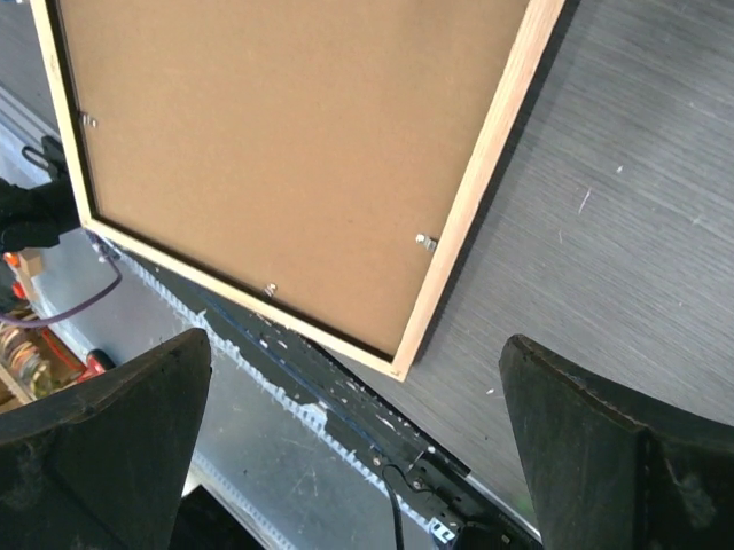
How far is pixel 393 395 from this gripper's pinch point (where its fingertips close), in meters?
0.322

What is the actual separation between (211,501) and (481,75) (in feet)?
3.082

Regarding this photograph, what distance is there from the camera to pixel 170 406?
117mm

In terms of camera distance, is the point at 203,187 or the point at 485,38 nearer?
the point at 485,38

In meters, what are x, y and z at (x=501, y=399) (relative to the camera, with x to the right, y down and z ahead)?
(0.103, 0.095, 0.378)

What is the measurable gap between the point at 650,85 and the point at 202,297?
496 millimetres

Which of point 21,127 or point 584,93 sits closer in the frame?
point 584,93

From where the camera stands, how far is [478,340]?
0.365m

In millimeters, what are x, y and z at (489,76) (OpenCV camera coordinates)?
(64, -105, 263)

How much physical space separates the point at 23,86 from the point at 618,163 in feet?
2.276

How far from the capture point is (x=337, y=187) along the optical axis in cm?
35.9

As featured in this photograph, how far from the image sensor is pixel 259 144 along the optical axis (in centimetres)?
38.1

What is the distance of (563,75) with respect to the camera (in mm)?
250

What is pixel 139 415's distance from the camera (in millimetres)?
101

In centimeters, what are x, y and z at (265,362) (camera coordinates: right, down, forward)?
(-11.5, 10.0, 56.2)

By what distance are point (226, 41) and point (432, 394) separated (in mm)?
319

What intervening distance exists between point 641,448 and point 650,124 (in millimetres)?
213

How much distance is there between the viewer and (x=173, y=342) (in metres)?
0.126

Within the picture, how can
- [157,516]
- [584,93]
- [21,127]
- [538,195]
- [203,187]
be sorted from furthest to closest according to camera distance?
[21,127] → [203,187] → [538,195] → [584,93] → [157,516]

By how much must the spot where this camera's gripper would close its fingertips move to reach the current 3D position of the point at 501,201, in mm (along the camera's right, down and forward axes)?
(86, -65, 154)

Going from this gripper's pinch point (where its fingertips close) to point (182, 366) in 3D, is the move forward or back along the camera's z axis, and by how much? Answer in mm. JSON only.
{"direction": "back", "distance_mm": 24}

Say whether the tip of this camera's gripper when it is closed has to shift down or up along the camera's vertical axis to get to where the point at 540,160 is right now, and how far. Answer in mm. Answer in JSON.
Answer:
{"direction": "up", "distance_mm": 84}

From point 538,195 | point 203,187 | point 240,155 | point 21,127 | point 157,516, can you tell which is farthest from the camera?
point 21,127

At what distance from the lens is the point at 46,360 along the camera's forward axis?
315.4 cm

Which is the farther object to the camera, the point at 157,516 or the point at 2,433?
the point at 157,516

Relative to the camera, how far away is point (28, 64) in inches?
23.04

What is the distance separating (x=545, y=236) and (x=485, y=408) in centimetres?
16.1
